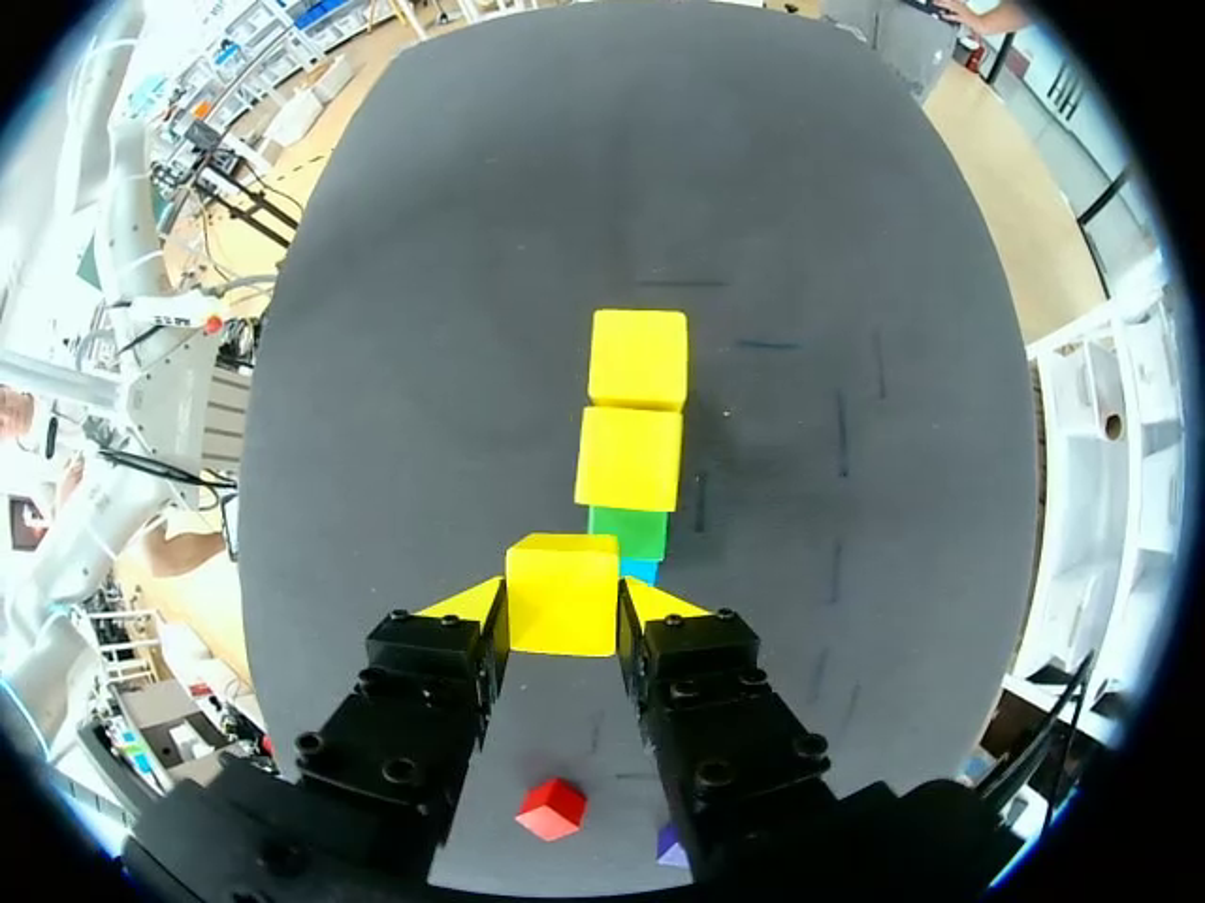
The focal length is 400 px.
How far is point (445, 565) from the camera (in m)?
0.218
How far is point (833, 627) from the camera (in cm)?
17.0
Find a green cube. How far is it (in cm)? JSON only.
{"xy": [642, 531], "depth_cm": 14.0}
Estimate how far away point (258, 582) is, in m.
0.252
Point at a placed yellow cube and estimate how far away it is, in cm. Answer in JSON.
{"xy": [562, 578], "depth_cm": 9.5}
